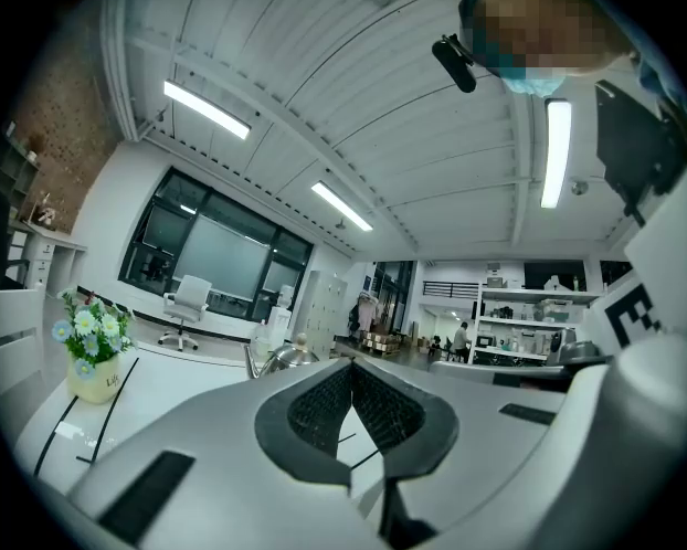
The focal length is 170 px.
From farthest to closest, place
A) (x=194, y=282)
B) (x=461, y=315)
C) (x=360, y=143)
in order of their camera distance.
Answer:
(x=461, y=315) → (x=194, y=282) → (x=360, y=143)

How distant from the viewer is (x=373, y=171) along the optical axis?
1.957m

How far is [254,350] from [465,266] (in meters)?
7.488

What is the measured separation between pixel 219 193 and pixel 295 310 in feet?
9.758

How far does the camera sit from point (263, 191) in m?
2.981

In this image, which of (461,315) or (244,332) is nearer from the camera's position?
(244,332)

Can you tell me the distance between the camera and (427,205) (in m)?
2.238

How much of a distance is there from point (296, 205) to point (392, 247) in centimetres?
240.3

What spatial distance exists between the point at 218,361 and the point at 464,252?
3639mm

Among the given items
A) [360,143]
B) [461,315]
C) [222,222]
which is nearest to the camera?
[360,143]

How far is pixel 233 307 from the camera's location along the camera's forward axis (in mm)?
3037

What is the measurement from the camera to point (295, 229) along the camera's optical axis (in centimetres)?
377.2

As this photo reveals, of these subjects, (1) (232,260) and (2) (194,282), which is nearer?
(2) (194,282)

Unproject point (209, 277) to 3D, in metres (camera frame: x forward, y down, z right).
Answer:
(2.708, 0.050, -2.548)

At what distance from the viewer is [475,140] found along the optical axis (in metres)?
1.074

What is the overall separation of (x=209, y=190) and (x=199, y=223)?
2.302 ft

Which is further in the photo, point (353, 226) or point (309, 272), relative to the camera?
point (309, 272)

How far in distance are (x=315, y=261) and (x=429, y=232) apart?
8.556 feet

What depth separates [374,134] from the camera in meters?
1.432

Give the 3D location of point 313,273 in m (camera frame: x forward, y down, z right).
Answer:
(3.712, -0.037, -0.682)

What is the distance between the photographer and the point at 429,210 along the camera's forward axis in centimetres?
231.8

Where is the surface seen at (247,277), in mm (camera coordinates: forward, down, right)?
(3237, 57, -1994)

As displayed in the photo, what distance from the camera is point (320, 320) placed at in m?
3.564
